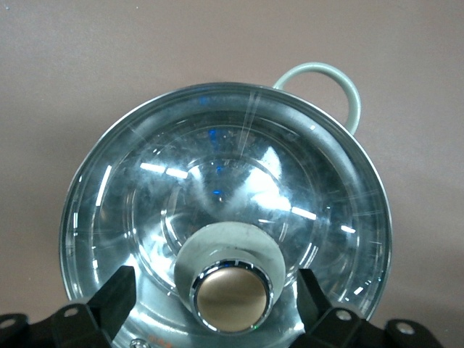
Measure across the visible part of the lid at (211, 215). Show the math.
Physical size: about 22.7 cm
Edge pixels: (63, 215), (389, 215)
Size in pixels = 389 - 63 = 326 px
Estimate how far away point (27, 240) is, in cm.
32.6
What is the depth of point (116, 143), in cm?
19.3
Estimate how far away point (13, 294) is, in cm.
33.4
